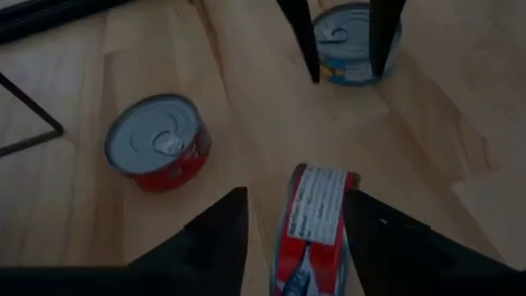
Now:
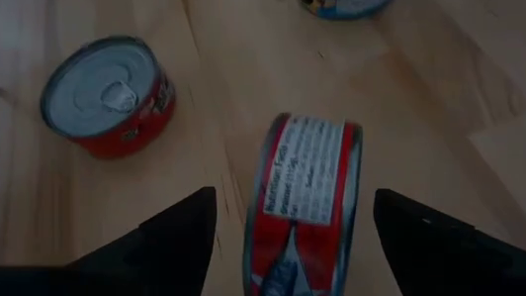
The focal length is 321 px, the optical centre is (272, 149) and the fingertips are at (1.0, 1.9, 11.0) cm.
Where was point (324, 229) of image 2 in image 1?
[330, 248]
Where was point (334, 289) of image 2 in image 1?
[338, 295]
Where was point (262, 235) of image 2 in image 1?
[285, 252]
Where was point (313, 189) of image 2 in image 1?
[323, 219]
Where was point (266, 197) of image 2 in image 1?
[289, 224]
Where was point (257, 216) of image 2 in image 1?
[282, 237]
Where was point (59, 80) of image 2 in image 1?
[119, 126]
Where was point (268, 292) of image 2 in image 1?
[288, 295]
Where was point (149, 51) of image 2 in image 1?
[193, 107]
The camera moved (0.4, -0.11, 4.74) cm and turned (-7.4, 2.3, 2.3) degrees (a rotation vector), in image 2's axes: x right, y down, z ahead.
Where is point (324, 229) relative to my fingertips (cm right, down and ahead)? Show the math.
In image 1: (330, 248)
Lens distortion: small
Corrected for the turn = (330, 248) rotated by (7.4, -2.3, -2.3) degrees = (318, 202)
Disparity in y = 202 - 229 = -27 px
Pixels from centre = 202 - 149 = 53 px
Depth = (focal length * move down - pixels from centre * move ahead) / disparity = (321 * (-0.11) - 53 * 4.74) / (-27) = (-35.31 - 251.22) / (-27) = -286.53 / (-27) = 10.6 cm
Right of the camera = (x - centre x) * depth / focal length = (324 - 272) * 10.6 / 321 = 1.7 cm
Down from the camera = (y - centre y) * depth / focal length = (229 - 149) * 10.6 / 321 = 2.6 cm
Offset = (right, down, depth) - fingertips = (1.7, 2.6, 10.6) - (1.0, 1.9, 11.0) = (0.7, 0.7, -0.4) cm
Between the fingers? yes
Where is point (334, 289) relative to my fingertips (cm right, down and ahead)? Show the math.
In image 1: (338, 295)
Lens distortion: small
Corrected for the turn = (338, 295) rotated by (7.4, -2.3, -2.3) degrees = (327, 244)
Disparity in y = 244 - 289 = -45 px
Pixels from centre = 244 - 149 = 95 px
Depth = (focal length * move down - pixels from centre * move ahead) / disparity = (321 * (-0.11) - 95 * 4.74) / (-45) = (-35.31 - 450.3) / (-45) = -485.61 / (-45) = 10.8 cm
Right of the camera = (x - centre x) * depth / focal length = (334 - 272) * 10.8 / 321 = 2.1 cm
Down from the camera = (y - centre y) * depth / focal length = (289 - 149) * 10.8 / 321 = 4.7 cm
Offset = (right, down, depth) - fingertips = (2.1, 4.7, 10.8) - (1.0, 1.9, 11.0) = (1.1, 2.8, -0.2) cm
Between the fingers? no
